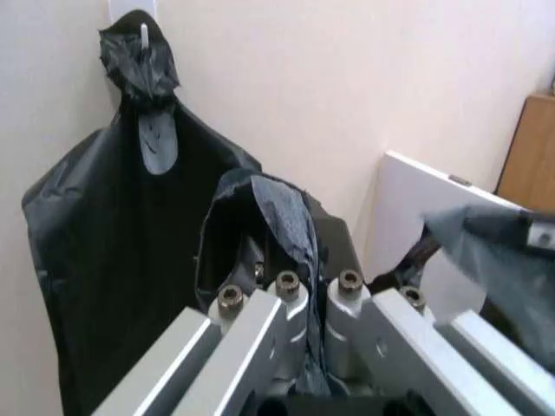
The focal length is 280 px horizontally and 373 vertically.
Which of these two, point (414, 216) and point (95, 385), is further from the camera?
point (414, 216)

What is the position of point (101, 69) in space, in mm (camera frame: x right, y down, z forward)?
(-205, -120, 321)

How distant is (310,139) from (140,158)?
1.083 feet

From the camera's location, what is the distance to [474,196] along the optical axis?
57.7cm

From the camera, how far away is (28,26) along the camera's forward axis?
27.5cm

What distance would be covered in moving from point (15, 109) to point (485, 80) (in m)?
1.28

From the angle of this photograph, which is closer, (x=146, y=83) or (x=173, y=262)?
(x=146, y=83)

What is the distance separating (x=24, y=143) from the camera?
0.30m

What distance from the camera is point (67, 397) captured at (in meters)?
0.32

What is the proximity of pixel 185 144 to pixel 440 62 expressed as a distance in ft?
2.47

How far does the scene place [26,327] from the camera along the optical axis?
13.81 inches

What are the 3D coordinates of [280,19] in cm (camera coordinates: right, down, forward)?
(0.4, -22.4, 44.3)

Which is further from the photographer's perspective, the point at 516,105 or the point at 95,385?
the point at 516,105

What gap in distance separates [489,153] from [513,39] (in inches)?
15.20

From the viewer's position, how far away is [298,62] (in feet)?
1.61

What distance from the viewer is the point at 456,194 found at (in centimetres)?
60.8

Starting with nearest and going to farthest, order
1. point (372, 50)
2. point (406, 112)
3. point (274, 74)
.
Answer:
point (274, 74), point (372, 50), point (406, 112)

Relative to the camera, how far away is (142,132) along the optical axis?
329mm

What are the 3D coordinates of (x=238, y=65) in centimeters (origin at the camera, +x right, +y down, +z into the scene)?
(-5.9, -16.2, 42.4)

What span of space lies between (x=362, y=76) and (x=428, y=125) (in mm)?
373

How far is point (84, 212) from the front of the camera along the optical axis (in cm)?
28.3

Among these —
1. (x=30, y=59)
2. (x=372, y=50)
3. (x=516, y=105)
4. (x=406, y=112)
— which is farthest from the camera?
(x=516, y=105)
